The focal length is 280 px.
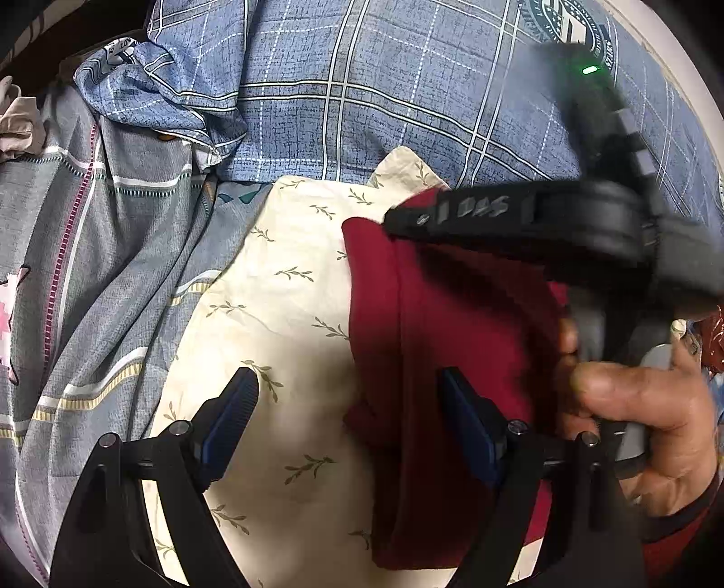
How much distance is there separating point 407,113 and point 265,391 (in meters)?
0.23

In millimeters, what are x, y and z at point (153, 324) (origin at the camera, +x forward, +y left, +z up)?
(132, 112, -15)

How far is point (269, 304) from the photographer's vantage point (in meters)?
0.15

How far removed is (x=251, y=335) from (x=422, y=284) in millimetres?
89

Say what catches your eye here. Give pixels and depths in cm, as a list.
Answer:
- blue checked bedsheet [407, 91]: 18.3 cm
- dark red garment [453, 344]: 11.8 cm

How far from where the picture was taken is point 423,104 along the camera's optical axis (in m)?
0.19

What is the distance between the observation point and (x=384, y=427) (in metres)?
0.10

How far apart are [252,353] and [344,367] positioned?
4.5 cm

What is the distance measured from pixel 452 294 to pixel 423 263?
0.073 feet

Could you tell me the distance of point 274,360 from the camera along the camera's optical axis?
12.9 cm

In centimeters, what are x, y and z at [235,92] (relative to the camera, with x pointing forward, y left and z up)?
(18.3, 10.0, 18.1)

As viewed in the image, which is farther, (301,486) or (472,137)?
(472,137)

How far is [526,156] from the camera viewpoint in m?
0.20

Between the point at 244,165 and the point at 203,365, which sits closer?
the point at 203,365

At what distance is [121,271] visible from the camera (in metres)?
0.15

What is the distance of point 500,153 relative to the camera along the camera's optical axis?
0.20 meters

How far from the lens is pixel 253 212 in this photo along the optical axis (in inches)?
7.61

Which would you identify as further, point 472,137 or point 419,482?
point 472,137
